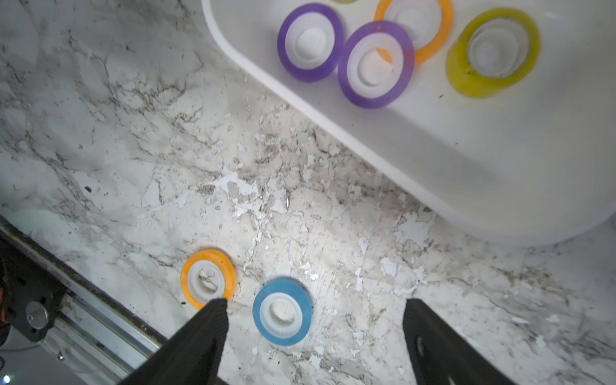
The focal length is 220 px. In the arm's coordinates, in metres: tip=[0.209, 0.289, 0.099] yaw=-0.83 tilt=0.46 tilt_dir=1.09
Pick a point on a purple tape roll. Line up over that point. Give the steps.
Purple tape roll: at (311, 75)
Where the gripper would land: (329, 249)
Offset right in the picture: about -0.014 m
Offset up in the picture: about 0.135 m
Picture right, in the arm's axes = (cos(yaw), sin(yaw)) = (cos(-0.83), sin(-0.83)) = (0.675, -0.738)
Picture up, in the arm's axes = (-sin(yaw), cos(yaw)) = (0.738, 0.675)
Move = offset right * picture right + offset up * picture up = -0.014 * (0.675, -0.738) + 0.135 * (0.738, 0.675) = (0.090, 0.101) m
New position = tip + move = (0.209, 0.289) + (0.090, 0.101) = (0.299, 0.390) m
Distance to move = sqrt(0.090^2 + 0.101^2) = 0.135 m
Lined up already (within 0.02 m)? 0.135 >= 0.02, so no
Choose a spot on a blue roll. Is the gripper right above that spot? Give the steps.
Blue roll: at (283, 333)
Where the gripper would land: (329, 249)
Offset right in the picture: about -0.040 m
Offset up in the picture: about -0.073 m
Picture right, in the arm's axes = (cos(yaw), sin(yaw)) = (cos(-0.83), sin(-0.83)) = (0.675, -0.738)
Picture up, in the arm's axes = (-sin(yaw), cos(yaw)) = (0.738, 0.675)
Move = offset right * picture right + offset up * picture up = -0.040 * (0.675, -0.738) + (-0.073) * (0.738, 0.675) = (-0.081, -0.020) m
New position = tip + move = (0.209, 0.289) + (-0.081, -0.020) = (0.128, 0.269) m
Distance to move = sqrt((-0.081)^2 + (-0.020)^2) = 0.083 m
Lined up (within 0.02 m)? 0.083 >= 0.02, so no
